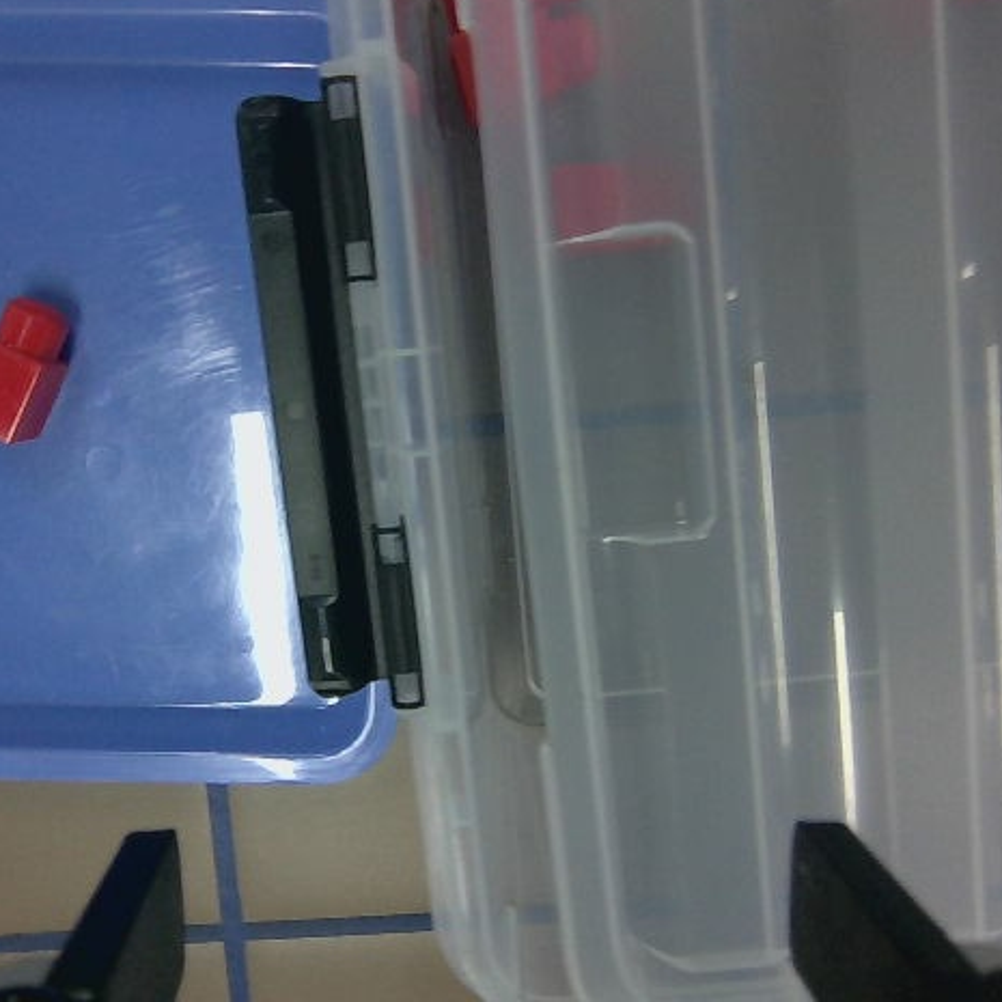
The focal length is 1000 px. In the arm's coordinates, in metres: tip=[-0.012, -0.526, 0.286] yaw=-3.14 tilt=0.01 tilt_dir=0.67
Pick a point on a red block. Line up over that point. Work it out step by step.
Red block: at (11, 376)
Spot straight below the gripper: (453, 643)
Error right in the picture ~ -0.177 m
Error up in the picture ~ 0.076 m
Picture right, in the arm's axes = (cos(yaw), sin(yaw)) = (cos(-3.14), sin(-3.14)) = (-1.000, -0.002)
Picture up, in the arm's axes = (-sin(yaw), cos(yaw)) = (0.002, -1.000)
Move = error right * picture right + error up * picture up = -0.177 * (-1.000, -0.002) + 0.076 * (0.002, -1.000) = (0.177, -0.076) m
New position = tip + move = (-0.012, -0.526) + (0.177, -0.076) = (0.165, -0.602) m
Length of the move = sqrt(0.177**2 + (-0.076)**2) = 0.193 m
Lined up already (within 0.02 m)? 0.193 >= 0.02, so no
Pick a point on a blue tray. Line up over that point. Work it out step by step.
Blue tray: at (63, 604)
Spot straight below the gripper: (453, 643)
Error right in the picture ~ -0.173 m
Error up in the picture ~ -0.029 m (as if seen from straight overhead; perspective puts the point's pixel above the landing spot)
Picture right, in the arm's axes = (cos(yaw), sin(yaw)) = (cos(-3.14), sin(-3.14)) = (-1.000, -0.002)
Picture up, in the arm's axes = (-sin(yaw), cos(yaw)) = (0.002, -1.000)
Move = error right * picture right + error up * picture up = -0.173 * (-1.000, -0.002) + (-0.029) * (0.002, -1.000) = (0.173, 0.029) m
New position = tip + move = (-0.012, -0.526) + (0.173, 0.029) = (0.161, -0.497) m
Length of the move = sqrt(0.173**2 + 0.029**2) = 0.175 m
Lined up already (within 0.02 m)? 0.175 >= 0.02, so no
